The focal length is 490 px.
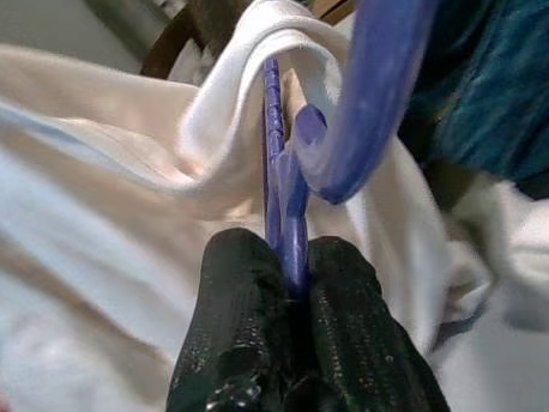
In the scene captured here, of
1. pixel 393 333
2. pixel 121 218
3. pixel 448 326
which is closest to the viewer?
pixel 393 333

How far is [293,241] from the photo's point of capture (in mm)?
84

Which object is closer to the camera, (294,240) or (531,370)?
(294,240)

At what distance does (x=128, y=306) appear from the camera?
202 mm

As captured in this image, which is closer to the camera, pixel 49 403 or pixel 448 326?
pixel 49 403

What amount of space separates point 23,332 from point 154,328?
0.060 metres

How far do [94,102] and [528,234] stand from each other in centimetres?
19.7

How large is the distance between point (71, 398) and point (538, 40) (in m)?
0.251

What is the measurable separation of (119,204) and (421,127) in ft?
0.508

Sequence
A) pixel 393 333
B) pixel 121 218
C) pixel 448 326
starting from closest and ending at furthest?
pixel 393 333 < pixel 121 218 < pixel 448 326

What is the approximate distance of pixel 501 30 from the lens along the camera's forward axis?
0.671 feet

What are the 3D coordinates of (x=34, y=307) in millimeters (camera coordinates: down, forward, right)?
(45, 205, -106)

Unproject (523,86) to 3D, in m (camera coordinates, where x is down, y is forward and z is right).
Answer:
(-0.051, 0.212, 0.107)

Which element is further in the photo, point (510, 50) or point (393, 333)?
point (510, 50)

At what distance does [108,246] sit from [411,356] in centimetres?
15.2

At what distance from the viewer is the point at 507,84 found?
0.213 metres

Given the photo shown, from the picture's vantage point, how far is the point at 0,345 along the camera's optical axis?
205 millimetres

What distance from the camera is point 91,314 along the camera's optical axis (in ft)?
0.694

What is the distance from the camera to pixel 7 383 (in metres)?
0.210

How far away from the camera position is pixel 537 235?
209 mm

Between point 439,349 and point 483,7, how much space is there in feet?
0.533

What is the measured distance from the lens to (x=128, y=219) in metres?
0.191

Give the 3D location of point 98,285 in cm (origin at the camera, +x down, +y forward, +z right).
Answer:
(3.4, 20.0, -7.4)
